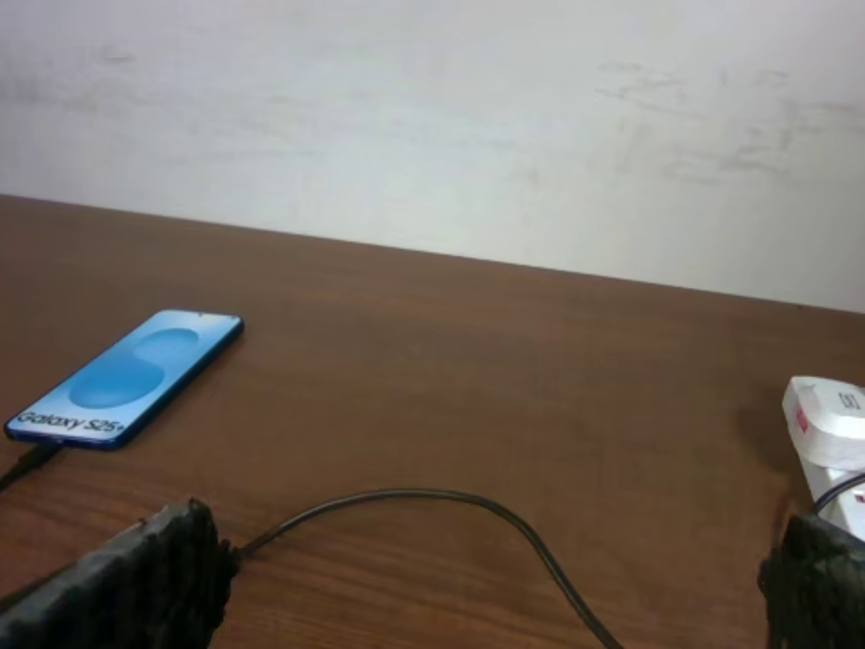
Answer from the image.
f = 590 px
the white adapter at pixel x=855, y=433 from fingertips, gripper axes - 20 centimetres to the right, 12 centimetres down, 20 centimetres forward
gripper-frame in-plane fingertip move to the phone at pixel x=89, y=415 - 26 centimetres to the left, 13 centimetres down
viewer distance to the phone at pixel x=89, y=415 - 36 centimetres
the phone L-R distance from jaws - 26 centimetres to the left
